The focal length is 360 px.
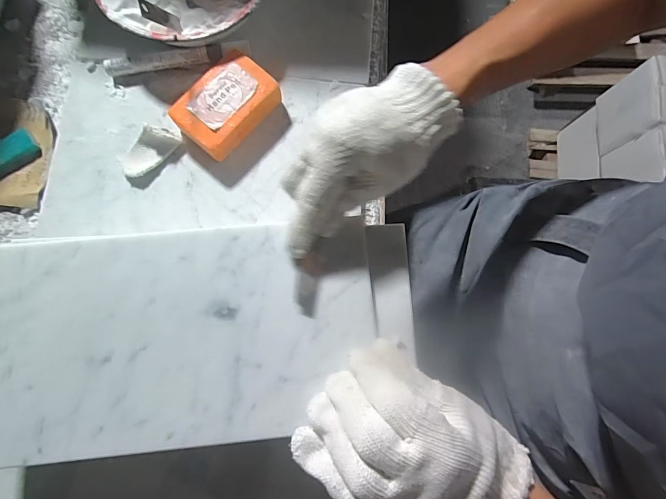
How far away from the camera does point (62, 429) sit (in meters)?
0.240

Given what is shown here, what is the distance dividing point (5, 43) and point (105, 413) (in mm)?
418

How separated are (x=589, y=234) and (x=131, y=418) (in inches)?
14.56

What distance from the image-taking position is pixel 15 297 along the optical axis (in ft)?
0.841

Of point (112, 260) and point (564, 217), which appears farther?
point (564, 217)

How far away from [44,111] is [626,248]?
509 millimetres

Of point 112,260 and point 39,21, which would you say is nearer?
point 112,260

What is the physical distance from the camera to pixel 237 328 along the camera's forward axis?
257mm

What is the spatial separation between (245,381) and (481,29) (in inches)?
12.05

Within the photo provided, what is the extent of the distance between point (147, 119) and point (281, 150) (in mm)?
142

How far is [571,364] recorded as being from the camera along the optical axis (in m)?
0.277

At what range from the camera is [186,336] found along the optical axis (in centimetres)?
25.5

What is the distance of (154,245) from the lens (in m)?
0.266

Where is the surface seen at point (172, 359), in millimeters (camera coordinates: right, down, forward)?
(-113, 78, 252)

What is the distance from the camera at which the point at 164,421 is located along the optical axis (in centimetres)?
24.5

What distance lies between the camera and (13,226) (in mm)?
348

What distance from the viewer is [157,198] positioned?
0.346 meters

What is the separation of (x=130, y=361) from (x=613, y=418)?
317mm

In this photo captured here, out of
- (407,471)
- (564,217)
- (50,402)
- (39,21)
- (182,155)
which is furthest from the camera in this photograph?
(39,21)

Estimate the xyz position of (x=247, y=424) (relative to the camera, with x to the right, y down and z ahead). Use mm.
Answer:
(-59, 120, 246)

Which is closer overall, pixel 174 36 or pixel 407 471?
pixel 407 471

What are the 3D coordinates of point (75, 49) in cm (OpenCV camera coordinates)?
(-27.8, -21.6, 38.5)

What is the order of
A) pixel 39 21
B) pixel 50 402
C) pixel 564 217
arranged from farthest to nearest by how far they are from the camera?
pixel 39 21 → pixel 564 217 → pixel 50 402
